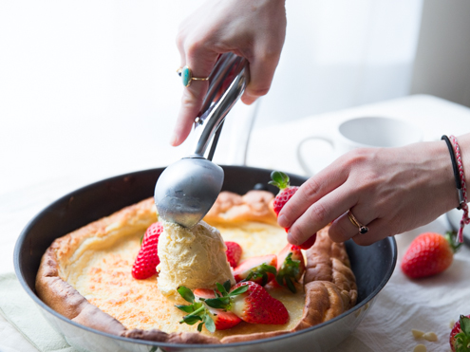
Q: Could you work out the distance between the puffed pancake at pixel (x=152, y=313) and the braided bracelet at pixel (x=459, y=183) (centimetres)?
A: 24.0 centimetres
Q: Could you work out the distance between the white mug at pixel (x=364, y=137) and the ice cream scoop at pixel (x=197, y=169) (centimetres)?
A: 28.5 centimetres
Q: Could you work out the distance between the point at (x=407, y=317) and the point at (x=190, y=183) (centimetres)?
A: 20.8 centimetres
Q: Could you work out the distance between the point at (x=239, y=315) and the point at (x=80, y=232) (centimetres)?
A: 18.3 centimetres
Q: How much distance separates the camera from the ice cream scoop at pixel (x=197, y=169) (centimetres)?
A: 50.1 centimetres
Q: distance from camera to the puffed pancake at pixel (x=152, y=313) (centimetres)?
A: 52.8 centimetres
